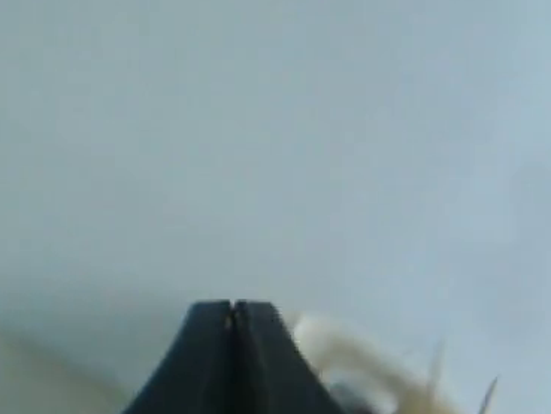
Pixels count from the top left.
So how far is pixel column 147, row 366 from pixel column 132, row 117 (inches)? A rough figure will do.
Around 9 in, point to point.

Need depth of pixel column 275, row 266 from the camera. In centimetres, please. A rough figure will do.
Around 70 cm.

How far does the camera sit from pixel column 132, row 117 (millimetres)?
It's about 650 mm away.

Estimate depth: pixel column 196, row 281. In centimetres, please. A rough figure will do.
Pixel column 196, row 281 sits about 69 cm away.

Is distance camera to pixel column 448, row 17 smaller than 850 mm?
Yes

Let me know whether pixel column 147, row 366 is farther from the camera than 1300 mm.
No

